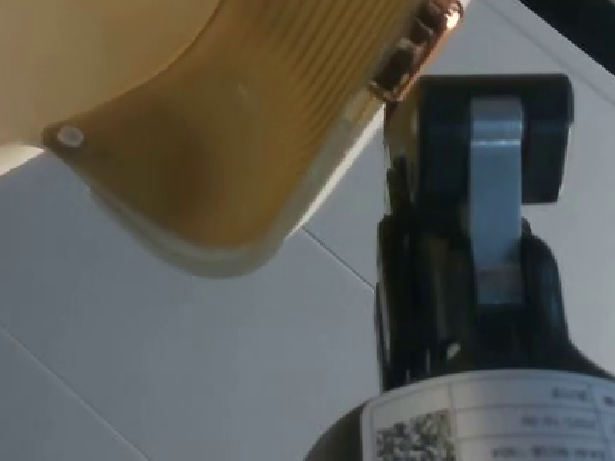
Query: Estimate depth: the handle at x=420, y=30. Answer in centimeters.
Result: 27.7
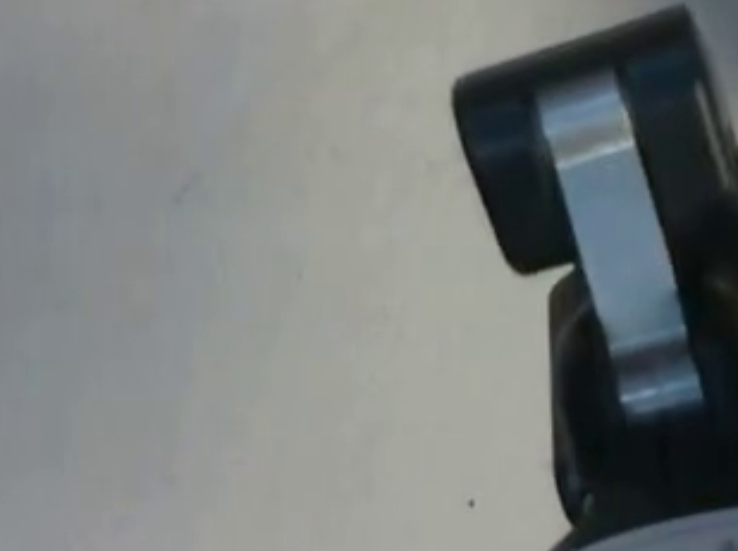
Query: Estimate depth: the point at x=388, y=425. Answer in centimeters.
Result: 56.8
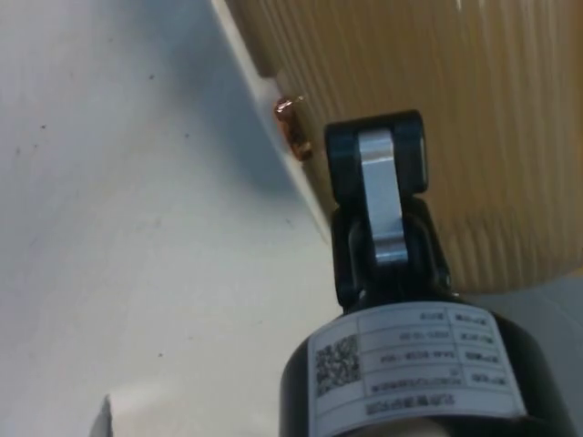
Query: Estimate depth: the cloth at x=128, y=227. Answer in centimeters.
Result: 50.0
